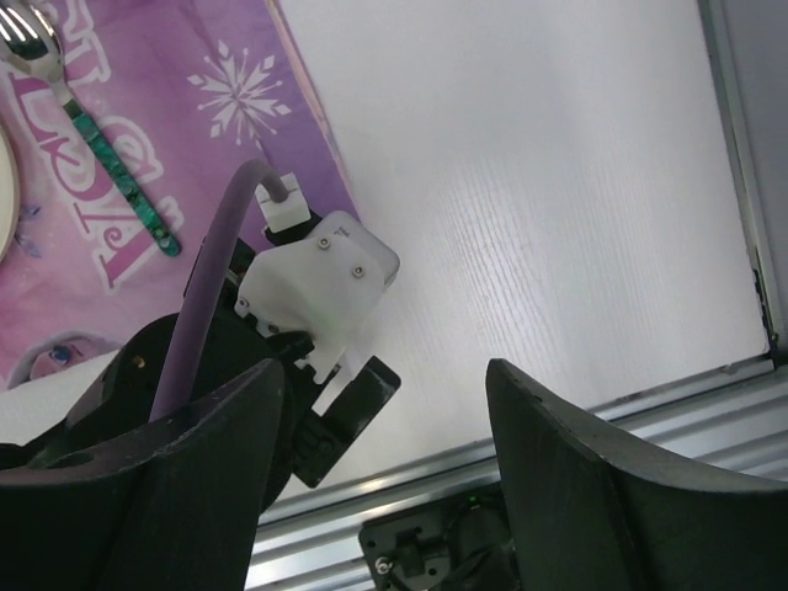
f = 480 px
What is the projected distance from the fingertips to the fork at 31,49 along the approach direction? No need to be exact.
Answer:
264 mm.
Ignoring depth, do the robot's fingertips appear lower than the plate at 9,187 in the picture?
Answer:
Yes.
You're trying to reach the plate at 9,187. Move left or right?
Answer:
Left.
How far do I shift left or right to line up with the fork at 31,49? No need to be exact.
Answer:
Left: 245 mm.
